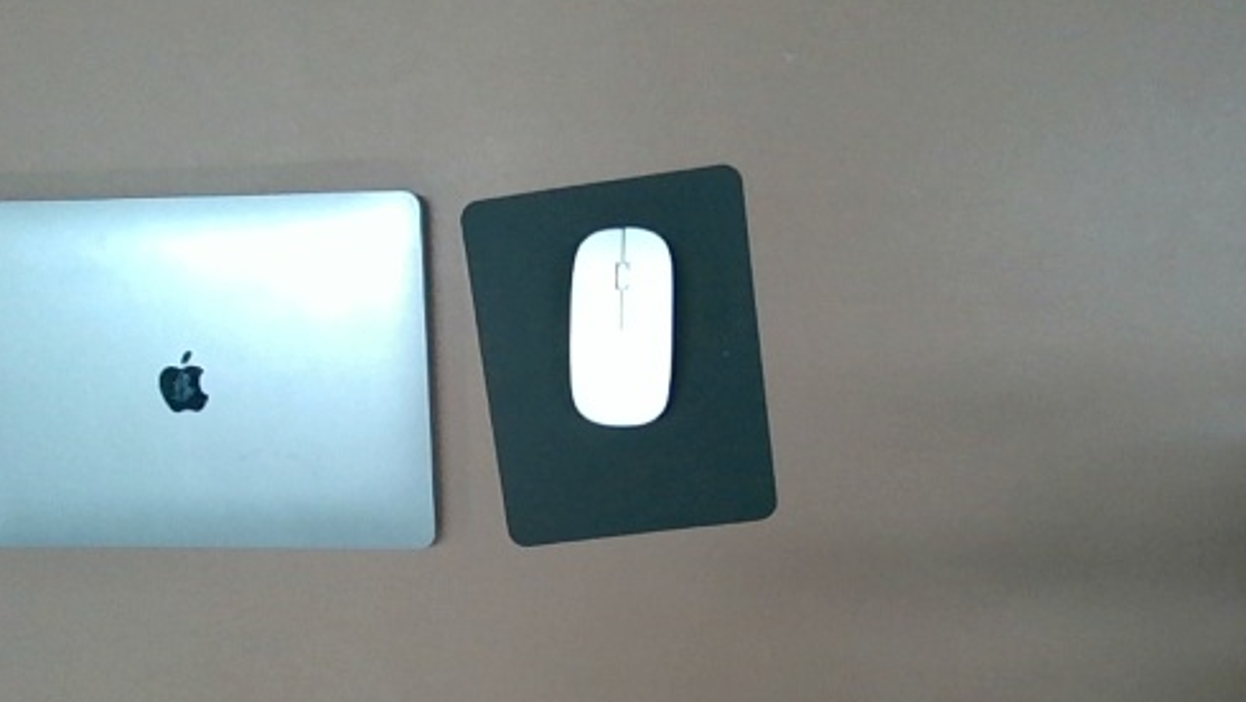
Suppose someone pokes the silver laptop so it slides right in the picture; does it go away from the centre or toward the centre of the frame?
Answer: toward the centre
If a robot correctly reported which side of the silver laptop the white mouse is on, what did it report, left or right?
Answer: right
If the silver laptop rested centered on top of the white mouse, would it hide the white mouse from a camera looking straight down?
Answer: yes
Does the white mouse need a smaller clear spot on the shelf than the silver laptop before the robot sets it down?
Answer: yes
